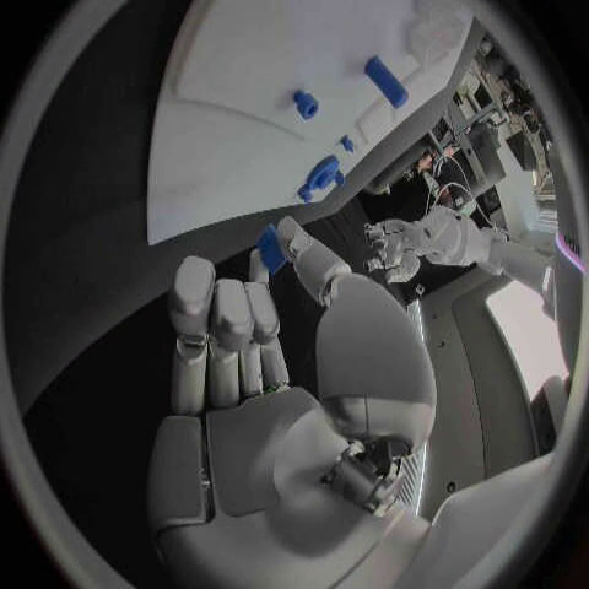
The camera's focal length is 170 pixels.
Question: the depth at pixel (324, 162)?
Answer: approximately 20.4 centimeters

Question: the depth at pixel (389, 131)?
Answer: approximately 22.9 centimeters

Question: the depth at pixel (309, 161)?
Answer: approximately 18.8 centimeters

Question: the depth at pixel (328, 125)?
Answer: approximately 13.5 centimeters

